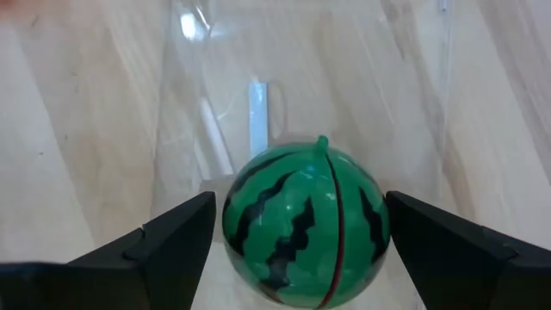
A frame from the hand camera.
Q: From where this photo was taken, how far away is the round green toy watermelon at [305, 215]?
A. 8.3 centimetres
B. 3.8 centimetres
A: A
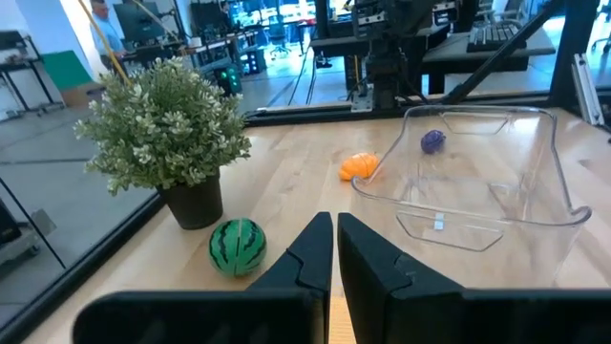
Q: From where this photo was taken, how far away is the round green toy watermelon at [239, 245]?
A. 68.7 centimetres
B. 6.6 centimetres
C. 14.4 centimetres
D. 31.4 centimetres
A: D
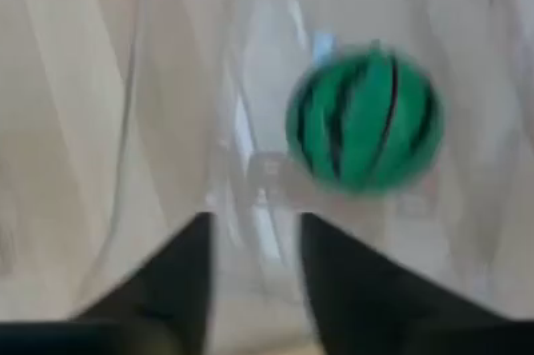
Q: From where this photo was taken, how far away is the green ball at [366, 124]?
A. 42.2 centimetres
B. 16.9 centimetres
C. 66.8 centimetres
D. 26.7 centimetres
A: B
